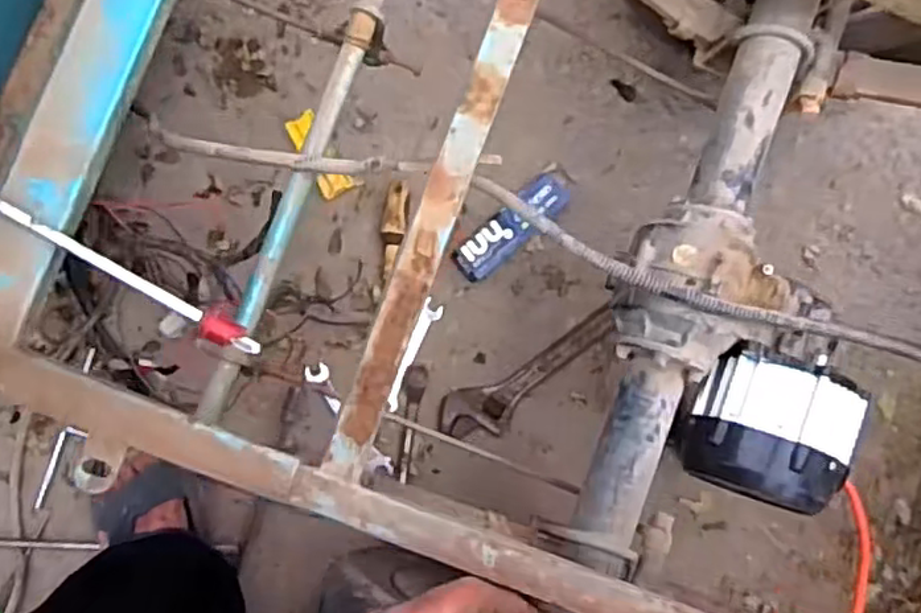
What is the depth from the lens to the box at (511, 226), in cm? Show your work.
Edges: (459, 272), (568, 178)
Physical size across the line of sight ≈ 16.8 cm
Size in pixels = √((568 − 459)² + (272 − 178)²) = 144 px
Focal length ≈ 810 px
Depth = focal length × physical size / size in pixels = 810 × 16.8 / 144 = 94.5 cm
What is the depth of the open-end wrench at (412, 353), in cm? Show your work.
Edges: (439, 304), (388, 411)
Physical size across the line of sight ≈ 13.7 cm
Size in pixels = √((439 − 388)² + (411 − 304)²) = 119 px
Depth = focal length × physical size / size in pixels = 810 × 13.7 / 119 = 93.3 cm
